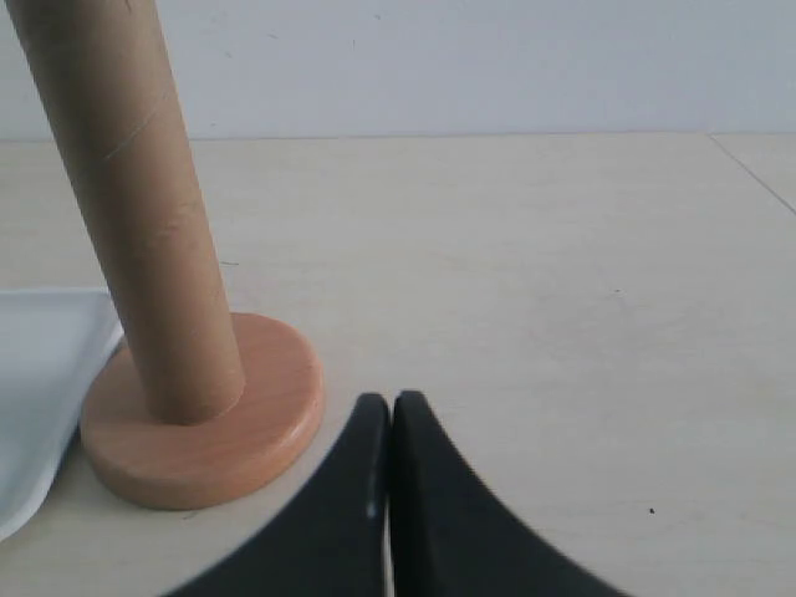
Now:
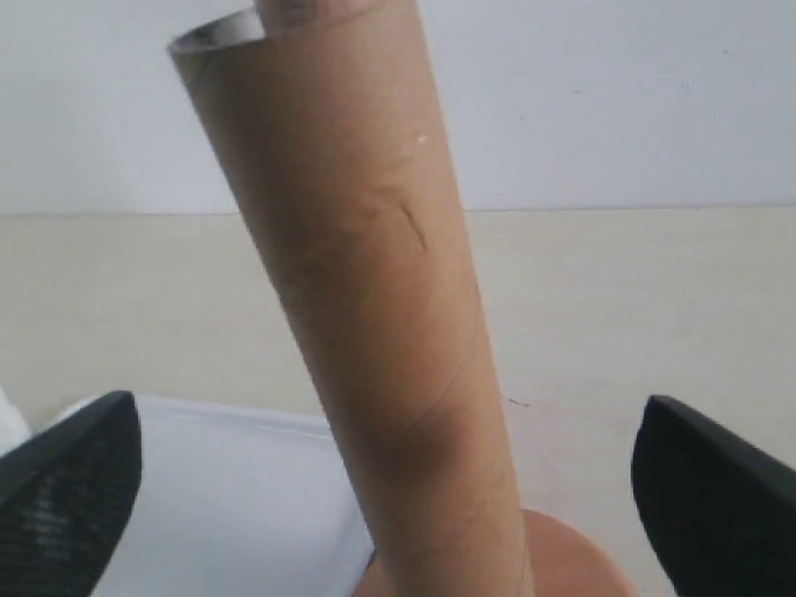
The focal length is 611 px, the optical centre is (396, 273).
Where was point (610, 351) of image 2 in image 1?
[301, 226]
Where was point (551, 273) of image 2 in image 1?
[259, 180]
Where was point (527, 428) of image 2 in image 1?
[237, 276]
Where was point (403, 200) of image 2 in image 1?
out of view
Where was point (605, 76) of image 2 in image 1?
[292, 22]
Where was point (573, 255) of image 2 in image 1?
[277, 168]
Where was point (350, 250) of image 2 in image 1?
[79, 0]
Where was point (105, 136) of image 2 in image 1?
out of view
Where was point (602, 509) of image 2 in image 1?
[290, 313]
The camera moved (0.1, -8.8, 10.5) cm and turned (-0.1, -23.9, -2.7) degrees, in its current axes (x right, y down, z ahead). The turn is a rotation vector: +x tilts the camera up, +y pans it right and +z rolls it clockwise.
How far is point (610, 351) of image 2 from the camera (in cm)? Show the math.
In image 1: (301, 226)
Lens distortion: small
Without the rotation = (301, 226) rotated by (0.1, 23.9, 2.7) degrees = (563, 225)
Shift in y = 225 − 351 = -126 px
Pixels from centre = 225 − 273 = -48 px
Depth = (focal length × move down − pixels from centre × move ahead) ÷ shift = (611 × (-8.8) − (-48) × 10.5) ÷ (-126) = (-5376.8 − (-504)) ÷ (-126) = -4872.8 ÷ (-126) = 38.7 cm
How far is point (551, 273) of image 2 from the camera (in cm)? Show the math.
In image 1: (259, 180)
Lens distortion: small
Without the rotation = (259, 180) rotated by (0.1, 23.9, 2.7) degrees = (522, 179)
Shift in y = 179 − 273 = -94 px
Pixels from centre = 179 − 273 = -94 px
Depth = (focal length × move down − pixels from centre × move ahead) ÷ shift = (611 × (-8.8) − (-94) × 10.5) ÷ (-94) = (-5376.8 − (-987)) ÷ (-94) = -4389.8 ÷ (-94) = 46.7 cm
